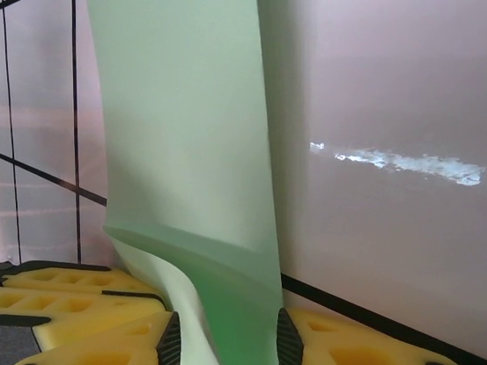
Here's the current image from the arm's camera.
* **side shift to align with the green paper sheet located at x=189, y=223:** 1.3 cm left
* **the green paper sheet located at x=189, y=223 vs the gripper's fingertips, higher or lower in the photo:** higher
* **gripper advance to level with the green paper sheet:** 3.5 cm
